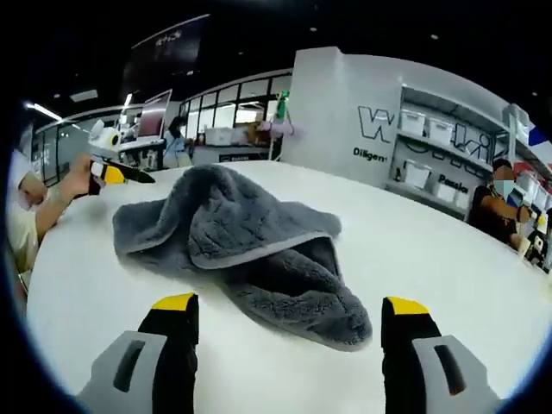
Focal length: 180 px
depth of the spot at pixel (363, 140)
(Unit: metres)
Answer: 2.254 m
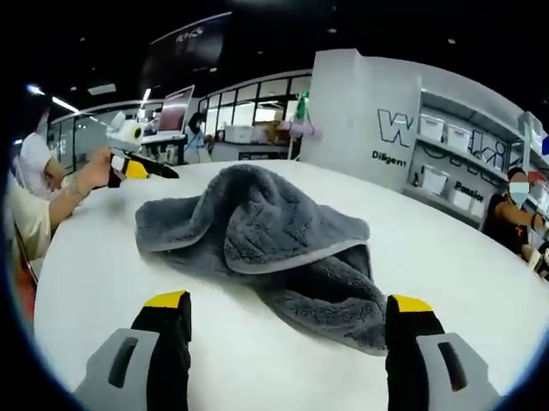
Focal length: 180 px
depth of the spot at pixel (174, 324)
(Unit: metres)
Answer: 0.065 m
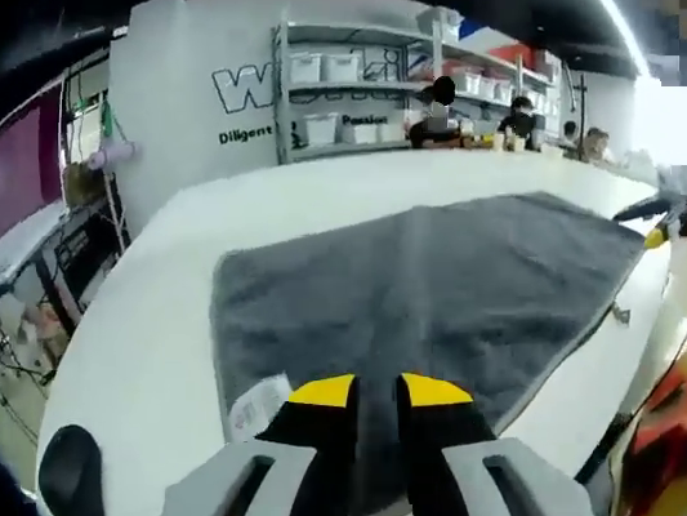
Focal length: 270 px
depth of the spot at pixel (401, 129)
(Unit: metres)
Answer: 2.422 m
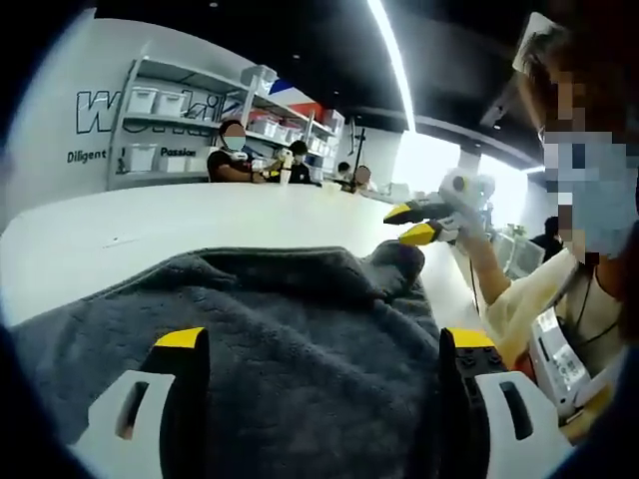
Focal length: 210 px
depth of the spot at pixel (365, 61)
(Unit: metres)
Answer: 2.421 m
